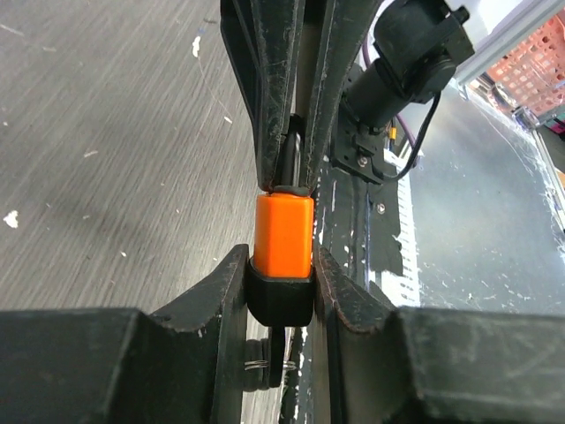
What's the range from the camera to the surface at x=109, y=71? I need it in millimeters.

The depth is 277mm.

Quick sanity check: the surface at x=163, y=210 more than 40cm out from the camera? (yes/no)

no

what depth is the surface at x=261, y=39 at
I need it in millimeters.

Around 98mm.

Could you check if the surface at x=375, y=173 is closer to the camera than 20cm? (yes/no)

no

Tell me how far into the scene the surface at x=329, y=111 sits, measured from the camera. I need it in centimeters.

Around 10.9cm.

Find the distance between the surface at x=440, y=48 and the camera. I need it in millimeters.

Looks like 306mm.

